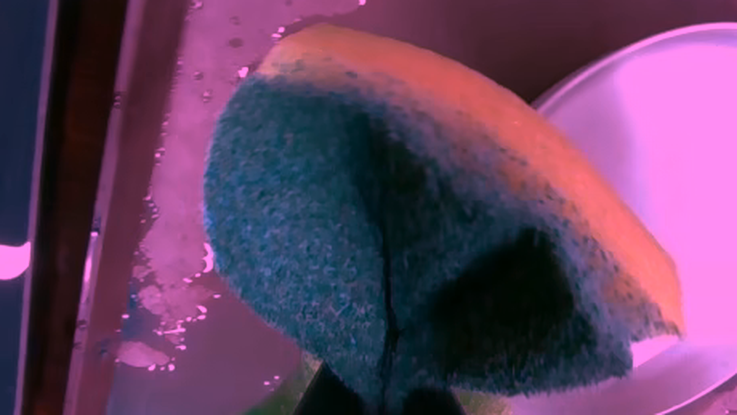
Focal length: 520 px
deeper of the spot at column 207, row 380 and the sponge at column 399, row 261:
the spot at column 207, row 380
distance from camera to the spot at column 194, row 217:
18.6 centimeters
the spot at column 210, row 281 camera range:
19.8 centimeters
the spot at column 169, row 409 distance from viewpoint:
22.0 centimeters
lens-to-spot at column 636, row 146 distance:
20.6 centimeters
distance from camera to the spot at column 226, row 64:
16.5 centimeters
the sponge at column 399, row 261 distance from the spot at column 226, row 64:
11.8 centimeters
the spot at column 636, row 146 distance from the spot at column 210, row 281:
17.6 centimeters
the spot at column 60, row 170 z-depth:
17.0 centimeters
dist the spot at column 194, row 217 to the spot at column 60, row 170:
4.4 centimeters
